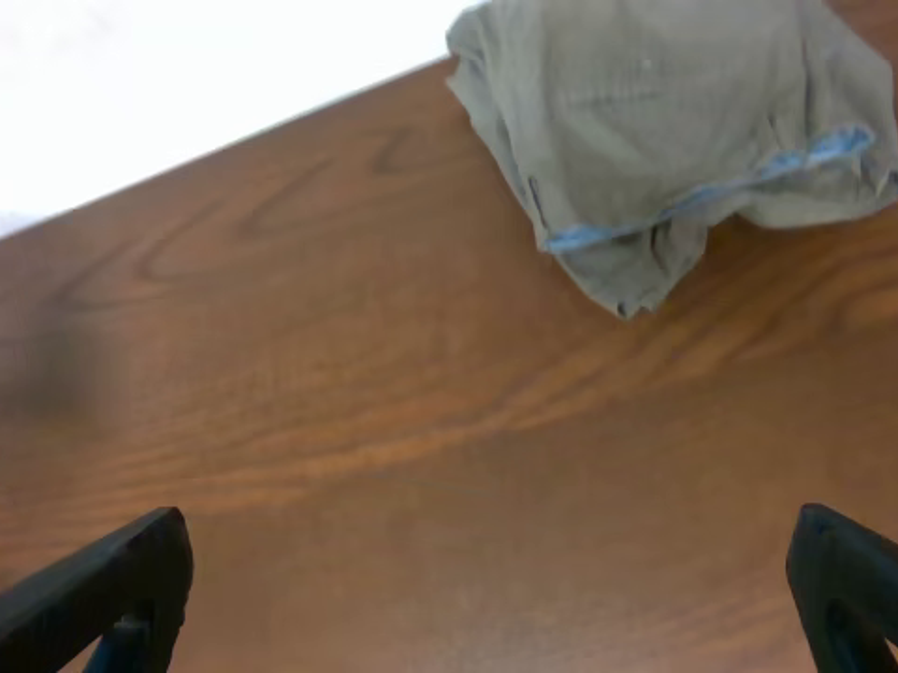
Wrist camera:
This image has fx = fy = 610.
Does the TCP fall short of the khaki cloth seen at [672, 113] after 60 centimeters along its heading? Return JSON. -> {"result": false}
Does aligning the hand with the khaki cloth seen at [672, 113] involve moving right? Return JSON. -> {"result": true}
